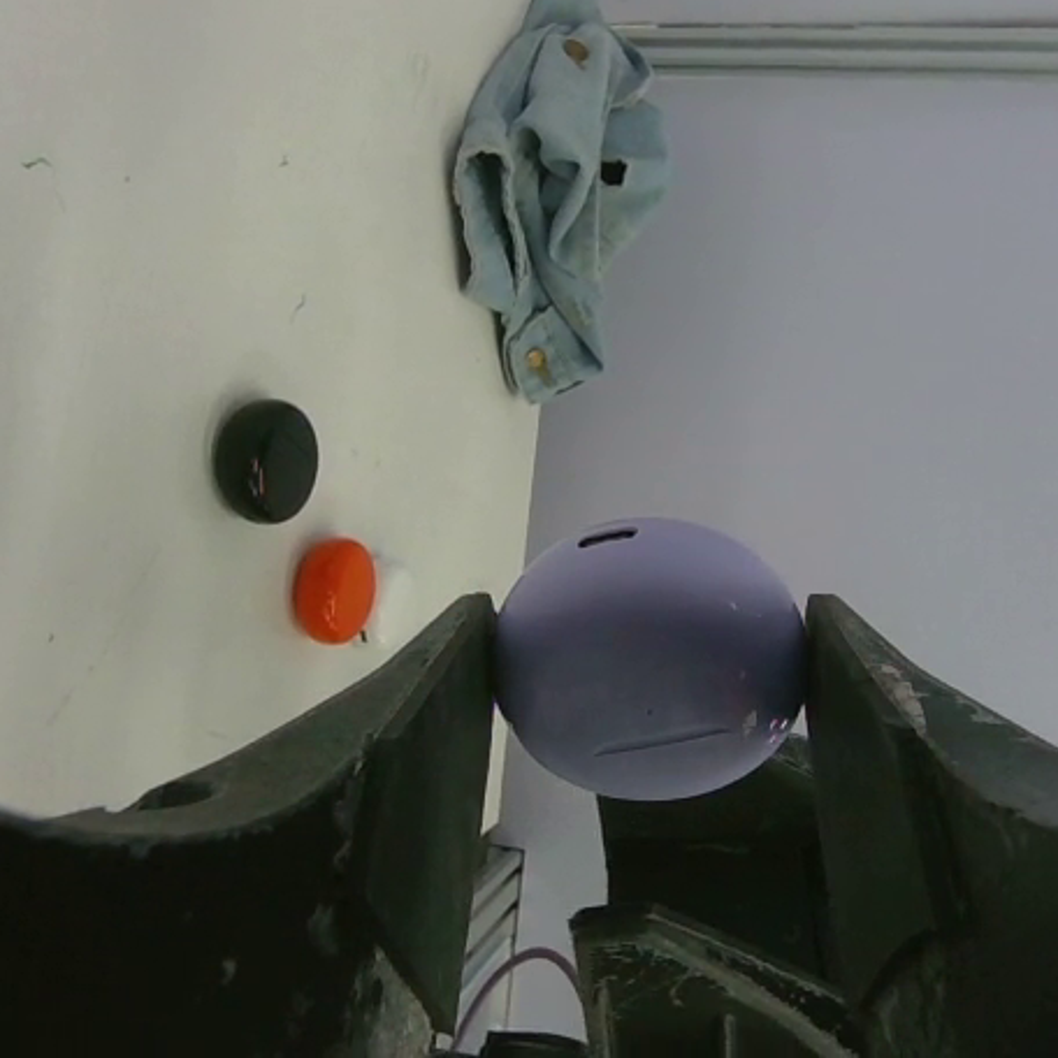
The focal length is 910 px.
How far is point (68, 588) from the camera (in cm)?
27.2
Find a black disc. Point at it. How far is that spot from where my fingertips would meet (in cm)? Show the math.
Where the fingertips would meet: at (649, 616), depth ≈ 14.9 cm
Black disc: at (265, 460), depth ≈ 34.0 cm
Ahead = object depth − fingertip depth = 34.0 − 14.9 = 19.1 cm
Right of the fingertips ≈ -14.8 cm
Down from the fingertips ≈ -3.4 cm
Straight-line distance = √(ahead² + right² + down²) = √(19.1² + (-14.8)² + (-3.4)²) = 24.4 cm
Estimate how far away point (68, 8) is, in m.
0.257
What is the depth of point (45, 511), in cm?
26.3
